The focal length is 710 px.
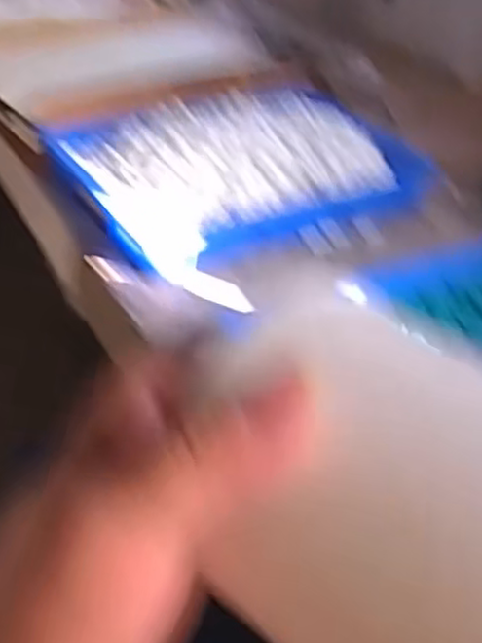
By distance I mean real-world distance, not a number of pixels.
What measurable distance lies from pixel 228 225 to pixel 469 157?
0.596 metres

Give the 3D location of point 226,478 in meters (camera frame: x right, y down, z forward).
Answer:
(-0.003, 0.032, 0.143)

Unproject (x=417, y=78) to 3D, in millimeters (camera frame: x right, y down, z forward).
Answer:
(412, -568, 1683)

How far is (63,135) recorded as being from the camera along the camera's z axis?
1155 mm

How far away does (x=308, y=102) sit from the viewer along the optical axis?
1280 millimetres

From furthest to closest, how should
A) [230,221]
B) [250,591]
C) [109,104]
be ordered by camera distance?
[109,104]
[230,221]
[250,591]

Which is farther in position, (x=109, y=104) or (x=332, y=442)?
(x=109, y=104)

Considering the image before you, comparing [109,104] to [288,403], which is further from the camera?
[109,104]

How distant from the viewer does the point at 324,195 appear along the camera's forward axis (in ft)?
3.599

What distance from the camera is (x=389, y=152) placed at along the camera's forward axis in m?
1.257

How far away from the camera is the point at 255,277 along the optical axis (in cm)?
110.1

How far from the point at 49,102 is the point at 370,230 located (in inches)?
23.22

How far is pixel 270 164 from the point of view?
1088 millimetres

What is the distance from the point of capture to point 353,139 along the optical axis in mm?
1225

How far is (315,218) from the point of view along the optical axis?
3.616 ft

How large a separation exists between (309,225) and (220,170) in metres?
0.163

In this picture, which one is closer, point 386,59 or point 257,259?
point 257,259

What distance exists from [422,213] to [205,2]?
1.138m

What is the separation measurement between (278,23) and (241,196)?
945 millimetres

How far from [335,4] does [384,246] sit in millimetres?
814

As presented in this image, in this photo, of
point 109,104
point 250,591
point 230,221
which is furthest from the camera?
point 109,104

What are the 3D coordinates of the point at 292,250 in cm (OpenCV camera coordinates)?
(8.0, -10.9, 110.8)

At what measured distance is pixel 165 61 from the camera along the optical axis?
142.0 centimetres
